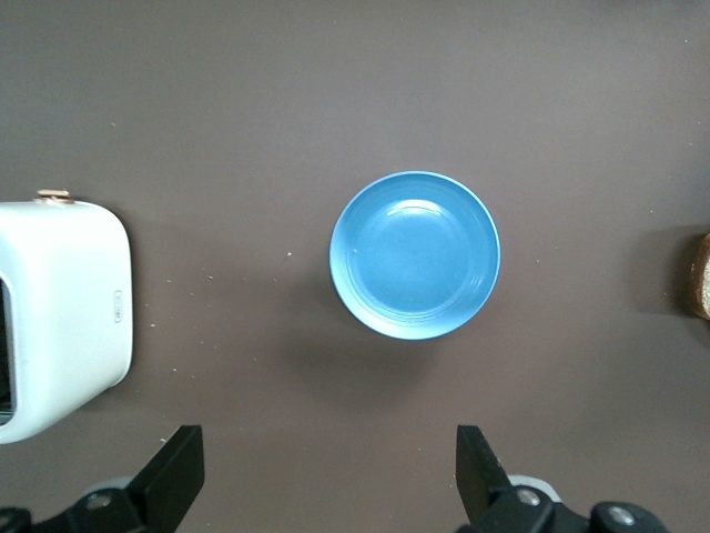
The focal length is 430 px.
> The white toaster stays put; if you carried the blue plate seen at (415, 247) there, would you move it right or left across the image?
left
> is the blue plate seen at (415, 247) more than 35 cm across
no
